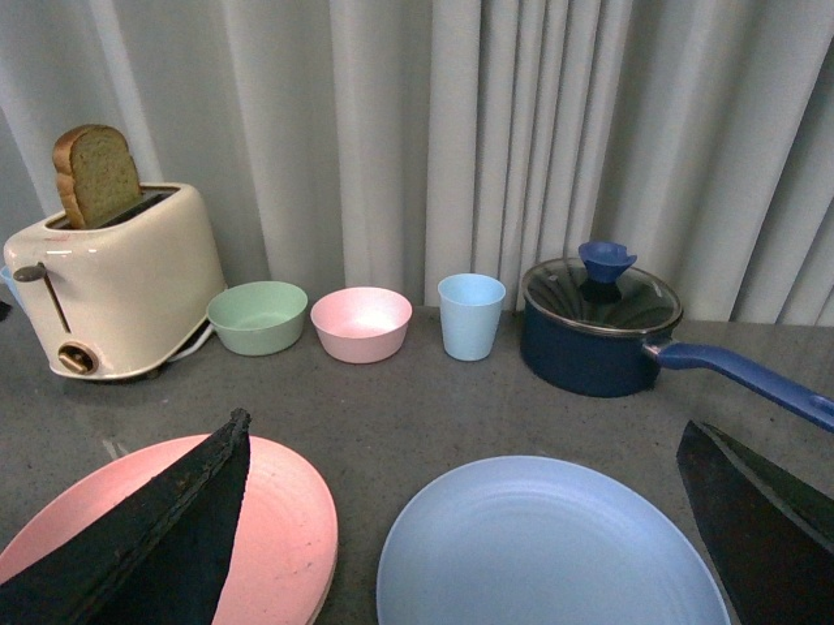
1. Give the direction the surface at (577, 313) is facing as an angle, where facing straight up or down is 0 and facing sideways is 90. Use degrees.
2
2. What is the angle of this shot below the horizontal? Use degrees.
30
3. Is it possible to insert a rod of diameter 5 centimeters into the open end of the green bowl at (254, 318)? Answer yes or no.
Yes.
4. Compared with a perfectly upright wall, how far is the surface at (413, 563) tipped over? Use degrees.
55
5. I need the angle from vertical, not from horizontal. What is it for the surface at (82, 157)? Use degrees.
2
